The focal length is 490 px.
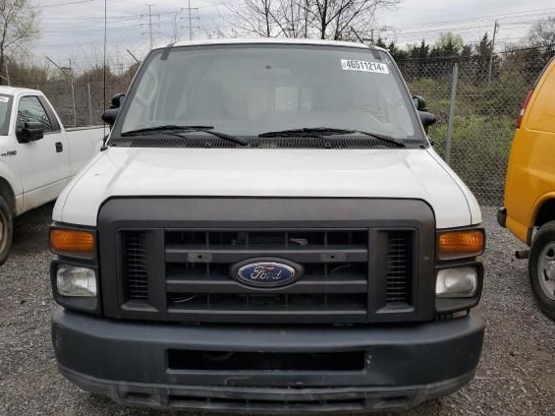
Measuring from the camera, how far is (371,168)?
2508mm

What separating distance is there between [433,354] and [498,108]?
7.71 m

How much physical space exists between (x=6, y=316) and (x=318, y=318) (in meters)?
3.12

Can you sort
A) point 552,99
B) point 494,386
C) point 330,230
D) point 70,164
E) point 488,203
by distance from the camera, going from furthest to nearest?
1. point 488,203
2. point 70,164
3. point 552,99
4. point 494,386
5. point 330,230

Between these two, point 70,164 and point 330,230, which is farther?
point 70,164

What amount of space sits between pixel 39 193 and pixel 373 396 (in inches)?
211

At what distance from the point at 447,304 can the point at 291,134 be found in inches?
52.8

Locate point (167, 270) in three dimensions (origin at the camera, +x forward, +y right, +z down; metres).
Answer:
(2.17, -0.49, 0.28)

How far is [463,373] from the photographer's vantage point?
226 cm

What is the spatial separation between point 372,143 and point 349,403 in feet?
4.87

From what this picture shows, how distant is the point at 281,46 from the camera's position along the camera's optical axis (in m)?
3.53

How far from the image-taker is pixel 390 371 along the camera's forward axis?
84.5 inches

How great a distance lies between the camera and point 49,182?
21.0 ft

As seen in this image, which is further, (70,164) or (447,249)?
(70,164)

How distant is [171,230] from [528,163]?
3563 millimetres

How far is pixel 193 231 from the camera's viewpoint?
2.12 m

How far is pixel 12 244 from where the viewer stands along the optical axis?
20.2 feet

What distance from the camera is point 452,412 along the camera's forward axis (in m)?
2.83

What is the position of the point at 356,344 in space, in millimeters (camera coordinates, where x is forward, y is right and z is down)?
(2134, 340, 590)

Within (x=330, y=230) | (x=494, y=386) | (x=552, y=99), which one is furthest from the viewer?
(x=552, y=99)

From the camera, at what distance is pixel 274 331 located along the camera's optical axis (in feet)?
7.17

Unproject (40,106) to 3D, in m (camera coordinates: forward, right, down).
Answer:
(6.60, -3.19, -1.36)
